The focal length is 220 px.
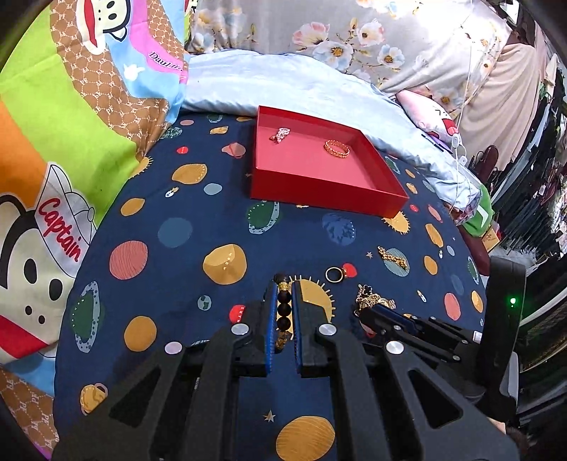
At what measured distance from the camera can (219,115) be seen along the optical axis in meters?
0.434

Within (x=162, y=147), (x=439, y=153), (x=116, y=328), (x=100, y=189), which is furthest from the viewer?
(x=439, y=153)

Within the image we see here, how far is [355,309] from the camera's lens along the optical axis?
22.3 centimetres

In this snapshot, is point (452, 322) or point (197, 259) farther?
point (452, 322)

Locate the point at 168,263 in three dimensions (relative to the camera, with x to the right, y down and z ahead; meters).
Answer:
(-0.117, 0.033, 0.198)

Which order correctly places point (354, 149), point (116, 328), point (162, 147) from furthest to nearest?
point (354, 149) > point (162, 147) > point (116, 328)

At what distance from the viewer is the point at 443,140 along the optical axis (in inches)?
36.76

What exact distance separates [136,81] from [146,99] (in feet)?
0.217

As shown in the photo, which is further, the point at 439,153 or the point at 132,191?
the point at 439,153

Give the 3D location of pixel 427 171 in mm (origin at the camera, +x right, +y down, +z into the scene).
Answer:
(471, -194, 583)

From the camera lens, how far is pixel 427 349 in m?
0.114

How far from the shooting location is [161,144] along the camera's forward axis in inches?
12.74

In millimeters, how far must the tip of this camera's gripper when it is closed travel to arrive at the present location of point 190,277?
112

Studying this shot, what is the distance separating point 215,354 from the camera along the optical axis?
6.2cm

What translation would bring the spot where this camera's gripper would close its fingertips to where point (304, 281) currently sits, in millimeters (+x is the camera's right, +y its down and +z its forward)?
(22, 19, 98)

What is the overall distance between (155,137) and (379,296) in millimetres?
435

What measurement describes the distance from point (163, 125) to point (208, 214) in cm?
26.4

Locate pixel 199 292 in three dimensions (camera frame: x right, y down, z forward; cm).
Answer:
(-7.9, 5.9, 19.0)

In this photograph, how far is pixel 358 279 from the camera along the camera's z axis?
248 mm

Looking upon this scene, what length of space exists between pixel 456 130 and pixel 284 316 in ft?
4.669

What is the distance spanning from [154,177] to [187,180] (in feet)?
0.175

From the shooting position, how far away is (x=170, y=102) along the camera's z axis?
32.8cm

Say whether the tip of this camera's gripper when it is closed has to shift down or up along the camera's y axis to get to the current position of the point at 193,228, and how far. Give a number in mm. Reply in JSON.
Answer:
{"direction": "up", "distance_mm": 37}

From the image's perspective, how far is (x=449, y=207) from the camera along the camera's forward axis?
627 mm

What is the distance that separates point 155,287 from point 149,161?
0.711 feet

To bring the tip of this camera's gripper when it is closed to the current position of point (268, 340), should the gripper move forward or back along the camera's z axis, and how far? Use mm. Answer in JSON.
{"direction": "back", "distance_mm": 57}

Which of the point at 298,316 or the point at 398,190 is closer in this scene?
the point at 298,316
